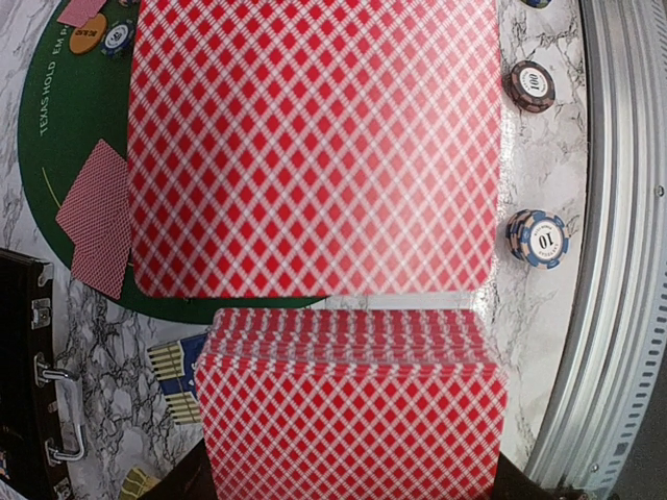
Looking through the camera, point (550,155) is about 23.6 cm away.
Point (645,283) has a depth from the camera of 23.5 cm.
The camera's distance to point (221,284) comes out to 5.8 cm.
Measured from the camera, point (613,289) is 23.7 cm away.
